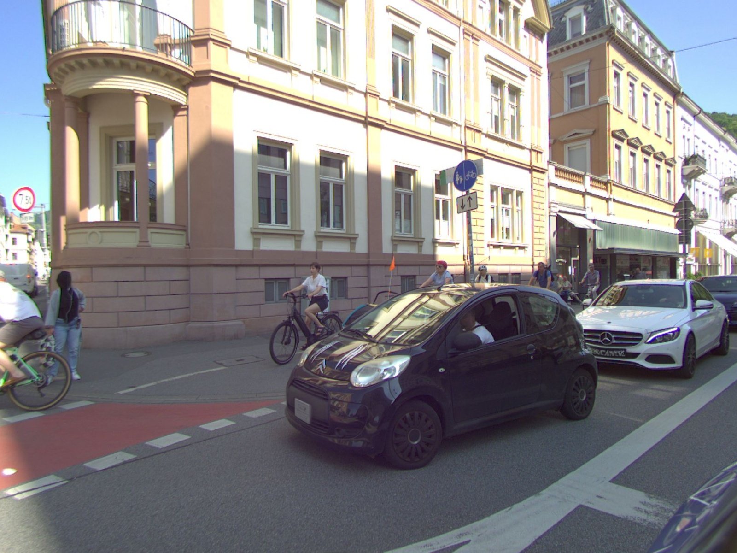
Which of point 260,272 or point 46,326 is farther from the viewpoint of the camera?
point 260,272

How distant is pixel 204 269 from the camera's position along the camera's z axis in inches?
395

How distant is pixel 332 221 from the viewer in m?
12.8

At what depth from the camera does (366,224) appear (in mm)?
13490

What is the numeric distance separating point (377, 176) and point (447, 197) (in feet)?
12.3

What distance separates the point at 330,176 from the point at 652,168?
2785cm

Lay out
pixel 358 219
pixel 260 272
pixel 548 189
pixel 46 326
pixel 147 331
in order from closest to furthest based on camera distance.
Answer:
pixel 46 326
pixel 147 331
pixel 260 272
pixel 358 219
pixel 548 189

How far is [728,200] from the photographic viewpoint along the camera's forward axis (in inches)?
1888

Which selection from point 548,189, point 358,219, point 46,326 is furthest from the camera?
point 548,189

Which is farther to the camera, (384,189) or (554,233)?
(554,233)

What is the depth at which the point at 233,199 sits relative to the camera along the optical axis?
10395mm

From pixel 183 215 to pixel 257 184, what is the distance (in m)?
1.95

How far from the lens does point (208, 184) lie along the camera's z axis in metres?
10.0

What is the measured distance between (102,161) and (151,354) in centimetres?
492

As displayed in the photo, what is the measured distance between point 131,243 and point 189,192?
1764 millimetres

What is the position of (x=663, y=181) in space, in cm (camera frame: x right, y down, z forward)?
(2060, -638, 3351)

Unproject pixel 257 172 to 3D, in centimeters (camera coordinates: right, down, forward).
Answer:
(-274, -247, 1108)

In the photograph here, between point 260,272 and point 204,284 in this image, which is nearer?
point 204,284

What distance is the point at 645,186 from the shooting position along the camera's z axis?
30751 millimetres

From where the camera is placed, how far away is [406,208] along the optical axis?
1565cm

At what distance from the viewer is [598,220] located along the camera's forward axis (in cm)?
2475

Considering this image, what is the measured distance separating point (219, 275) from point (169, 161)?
281 cm

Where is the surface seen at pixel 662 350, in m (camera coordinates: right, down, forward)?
(4.20, 1.02, 6.90)
